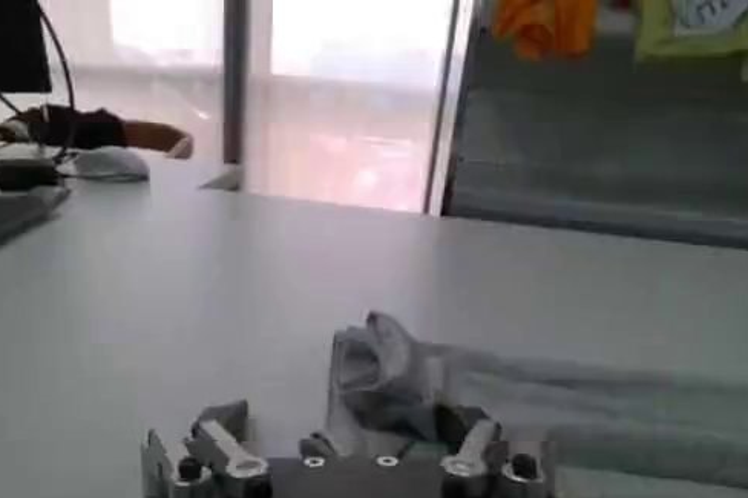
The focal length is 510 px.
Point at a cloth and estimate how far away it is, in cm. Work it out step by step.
Pixel: (549, 26)
Edge pixels: (492, 30), (593, 30)
Apparent span = 593 - 492 = 101 px
Physical span: about 18.6 cm
Distance from the camera = focal length * physical span / apparent span = 510 * 18.6 / 101 = 93.9 cm
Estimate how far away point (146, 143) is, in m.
1.708
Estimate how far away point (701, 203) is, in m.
1.149
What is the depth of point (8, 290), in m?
0.340
